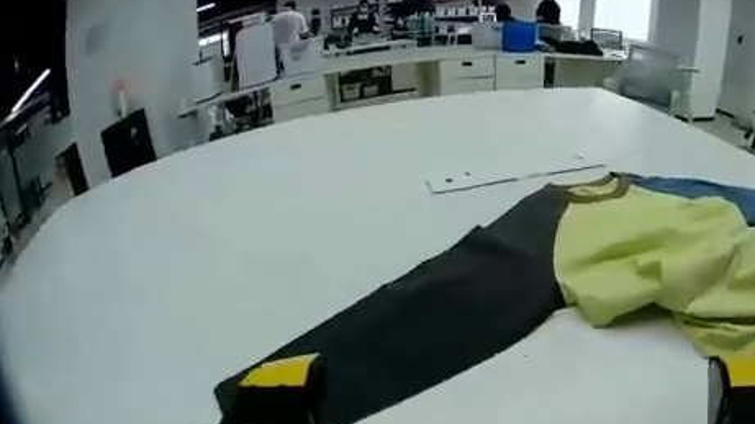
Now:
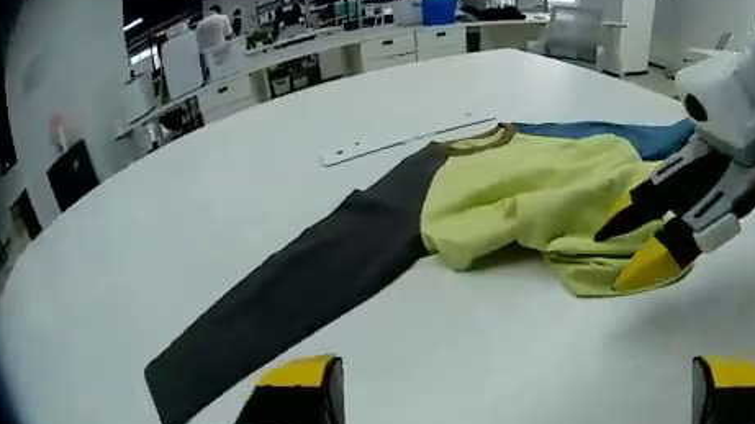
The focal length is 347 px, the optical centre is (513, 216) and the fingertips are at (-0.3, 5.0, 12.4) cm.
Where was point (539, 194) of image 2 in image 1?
[670, 256]
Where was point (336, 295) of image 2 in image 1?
[475, 339]
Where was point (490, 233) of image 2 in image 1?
[634, 293]
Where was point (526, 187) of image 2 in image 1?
[651, 245]
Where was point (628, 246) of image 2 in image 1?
[749, 313]
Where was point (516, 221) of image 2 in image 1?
[660, 285]
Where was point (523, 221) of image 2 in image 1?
[667, 286]
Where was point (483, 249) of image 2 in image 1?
[625, 308]
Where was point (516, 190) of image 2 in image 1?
[643, 248]
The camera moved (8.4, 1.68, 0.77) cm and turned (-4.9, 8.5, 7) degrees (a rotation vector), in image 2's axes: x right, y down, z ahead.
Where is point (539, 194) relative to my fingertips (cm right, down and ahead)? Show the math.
Same point in image 1: (670, 256)
Lens distortion: too large to triangulate
Estimated depth ≈ 29.2 cm
Right of the camera = (x − centre x) × depth ÷ focal length = (539 − 513) × 29.2 ÷ 347 = 2.2 cm
Down from the camera = (y − centre y) × depth ÷ focal length = (194 − 216) × 29.2 ÷ 347 = -1.9 cm
From the fingertips = (right, down, depth) − fingertips = (2.2, -1.9, 29.2) − (-0.3, 5.0, 12.4) = (2.5, -6.9, 16.8) cm
Between the fingers? no
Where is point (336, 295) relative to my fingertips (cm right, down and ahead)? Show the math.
Same point in image 1: (475, 339)
Lens distortion: too large to triangulate
Estimated depth ≈ 25.1 cm
Right of the camera ≈ -14.4 cm
Down from the camera ≈ 6.4 cm
From the fingertips = (right, down, depth) − fingertips = (-14.4, 6.4, 25.1) − (-0.3, 5.0, 12.4) = (-14.1, 1.4, 12.7) cm
Between the fingers? no
